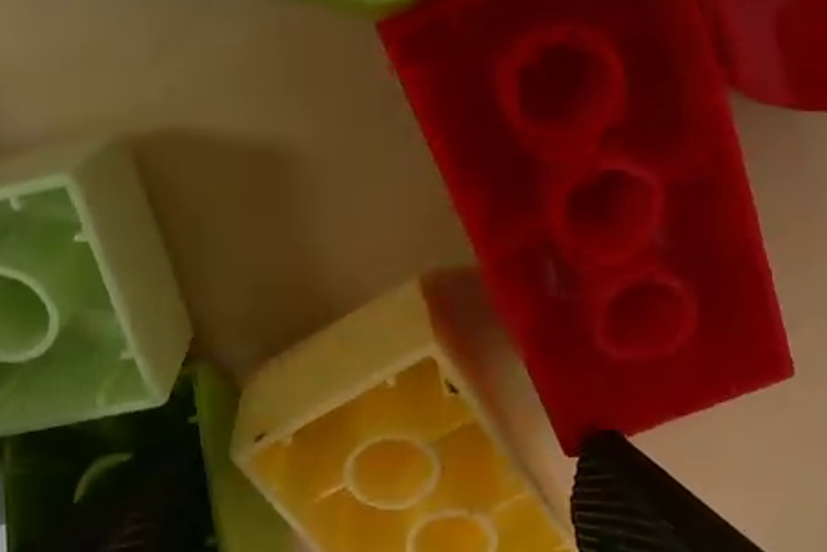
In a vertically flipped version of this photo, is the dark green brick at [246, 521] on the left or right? Left.
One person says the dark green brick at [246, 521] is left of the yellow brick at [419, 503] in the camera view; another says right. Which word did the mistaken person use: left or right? Right.
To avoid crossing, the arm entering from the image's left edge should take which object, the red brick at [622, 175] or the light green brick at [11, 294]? The light green brick.
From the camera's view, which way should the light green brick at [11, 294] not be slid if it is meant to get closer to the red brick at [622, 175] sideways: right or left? Left.
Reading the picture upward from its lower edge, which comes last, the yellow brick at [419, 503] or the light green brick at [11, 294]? The light green brick.
